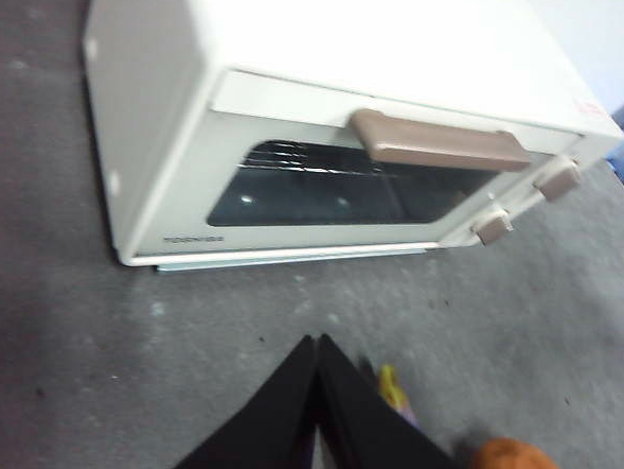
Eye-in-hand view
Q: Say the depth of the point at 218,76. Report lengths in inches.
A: approximately 8.0 inches
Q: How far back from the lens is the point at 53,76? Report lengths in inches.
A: approximately 15.9 inches
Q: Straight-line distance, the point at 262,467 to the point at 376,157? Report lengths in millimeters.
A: approximately 191 millimeters
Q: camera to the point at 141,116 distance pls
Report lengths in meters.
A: approximately 0.268 meters
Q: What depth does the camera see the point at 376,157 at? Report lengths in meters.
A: approximately 0.242 meters
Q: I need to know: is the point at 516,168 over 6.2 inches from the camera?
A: yes
